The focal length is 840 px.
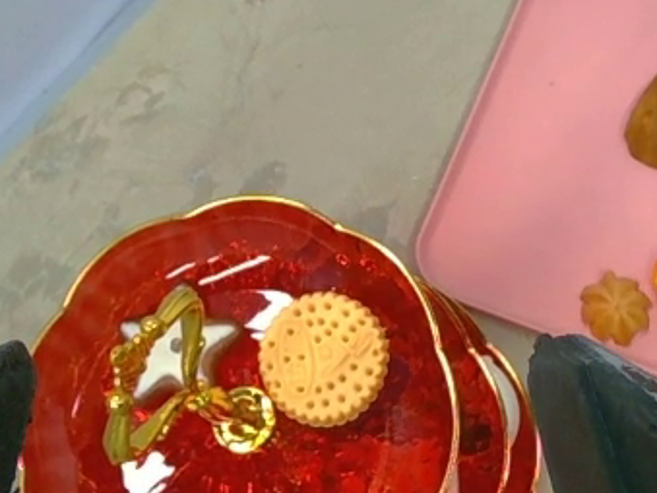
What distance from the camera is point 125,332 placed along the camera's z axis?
0.32m

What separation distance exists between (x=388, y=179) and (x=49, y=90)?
11.27 inches

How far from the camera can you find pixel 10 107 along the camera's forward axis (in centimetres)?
65.4

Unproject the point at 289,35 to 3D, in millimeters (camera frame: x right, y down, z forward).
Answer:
(-30, -162, 634)

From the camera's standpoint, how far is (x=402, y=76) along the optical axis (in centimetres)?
60.5

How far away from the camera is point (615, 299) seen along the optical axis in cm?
51.5

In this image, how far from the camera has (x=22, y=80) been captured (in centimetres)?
65.3

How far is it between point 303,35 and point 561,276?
266mm

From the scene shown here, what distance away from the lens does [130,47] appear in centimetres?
65.8

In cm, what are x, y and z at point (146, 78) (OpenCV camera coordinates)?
(-14.2, -13.1, 64.5)

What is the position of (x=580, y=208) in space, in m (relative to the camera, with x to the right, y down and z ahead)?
(0.165, -0.025, 0.544)

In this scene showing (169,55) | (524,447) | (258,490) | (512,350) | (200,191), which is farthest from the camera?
(169,55)

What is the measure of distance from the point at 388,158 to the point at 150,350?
1.013 feet

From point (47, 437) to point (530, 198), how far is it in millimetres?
358

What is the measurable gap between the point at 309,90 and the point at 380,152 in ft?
0.25

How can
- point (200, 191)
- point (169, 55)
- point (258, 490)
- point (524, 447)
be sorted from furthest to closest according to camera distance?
1. point (169, 55)
2. point (200, 191)
3. point (524, 447)
4. point (258, 490)

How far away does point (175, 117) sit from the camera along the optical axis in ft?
2.06

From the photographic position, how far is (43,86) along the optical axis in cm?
66.0

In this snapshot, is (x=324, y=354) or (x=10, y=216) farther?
(x=10, y=216)

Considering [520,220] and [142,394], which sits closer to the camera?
[142,394]

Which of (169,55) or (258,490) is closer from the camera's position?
(258,490)

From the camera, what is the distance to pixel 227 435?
0.998 feet

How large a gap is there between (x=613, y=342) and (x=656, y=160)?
124 mm
